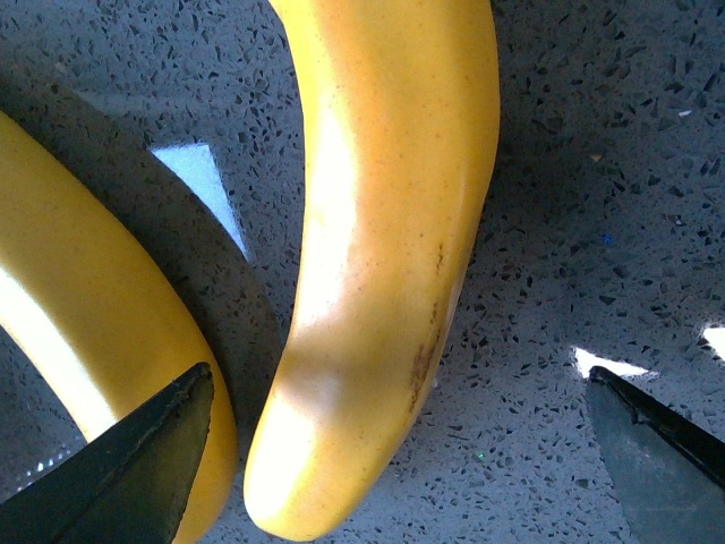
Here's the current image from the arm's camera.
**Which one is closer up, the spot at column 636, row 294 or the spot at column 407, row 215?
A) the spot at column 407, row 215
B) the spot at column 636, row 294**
A) the spot at column 407, row 215

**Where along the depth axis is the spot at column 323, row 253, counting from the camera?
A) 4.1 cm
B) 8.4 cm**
B) 8.4 cm

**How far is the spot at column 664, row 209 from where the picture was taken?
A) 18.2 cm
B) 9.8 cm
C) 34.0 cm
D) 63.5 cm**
B) 9.8 cm

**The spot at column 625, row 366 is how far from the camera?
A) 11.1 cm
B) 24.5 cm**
A) 11.1 cm

